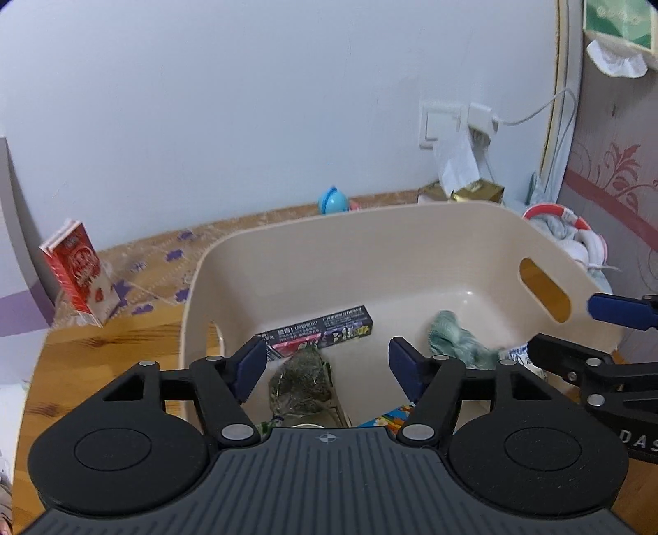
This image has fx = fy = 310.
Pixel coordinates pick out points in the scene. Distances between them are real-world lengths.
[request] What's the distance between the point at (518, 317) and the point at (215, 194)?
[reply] I'd say 19.3 in.
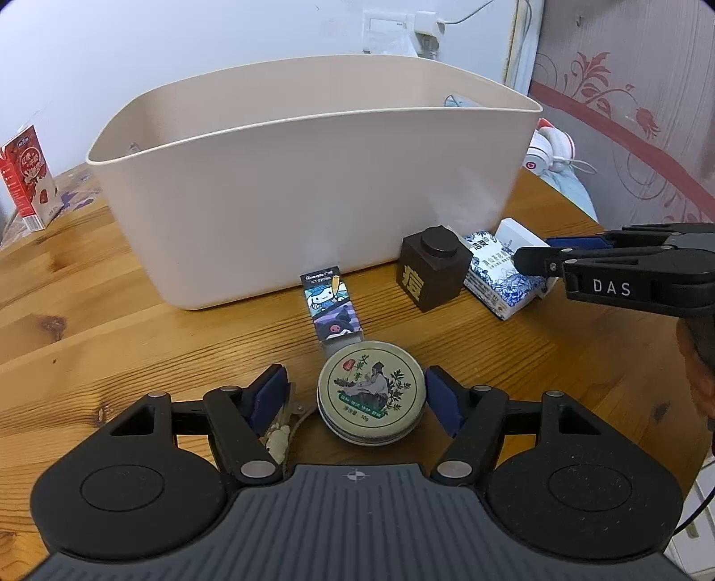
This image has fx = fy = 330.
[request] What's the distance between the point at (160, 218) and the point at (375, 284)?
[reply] I'd say 5.6 in.
